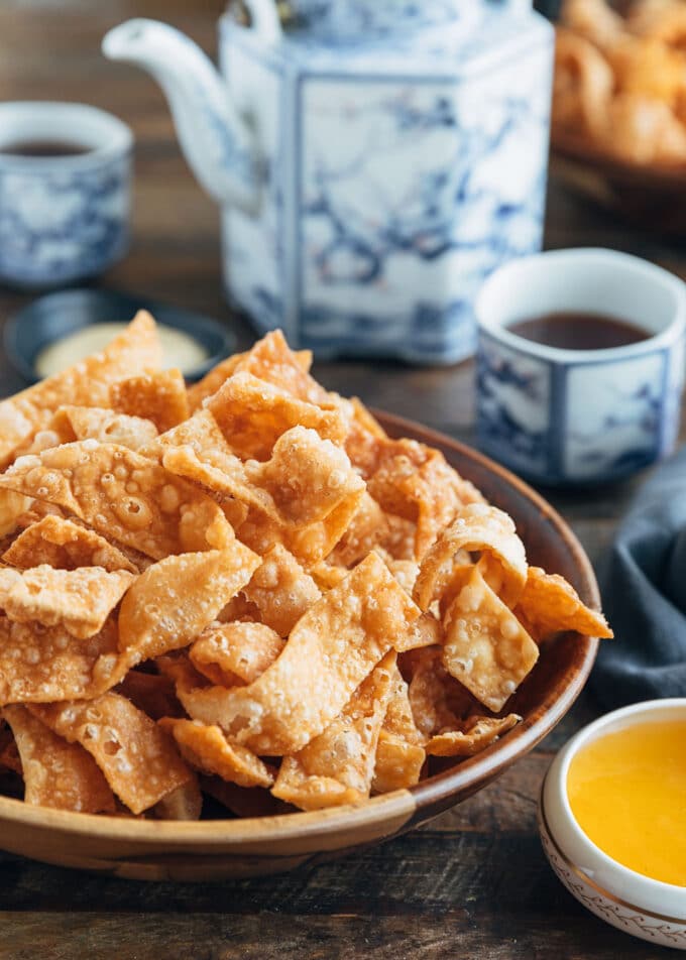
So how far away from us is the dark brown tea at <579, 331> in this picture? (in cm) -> 72 cm
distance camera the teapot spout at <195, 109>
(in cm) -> 74 cm
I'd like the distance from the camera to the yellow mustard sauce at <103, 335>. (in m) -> 0.75 m
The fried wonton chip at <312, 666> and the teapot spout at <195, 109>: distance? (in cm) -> 30 cm
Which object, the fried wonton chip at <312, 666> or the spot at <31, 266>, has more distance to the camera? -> The spot at <31, 266>
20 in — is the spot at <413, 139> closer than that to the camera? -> No
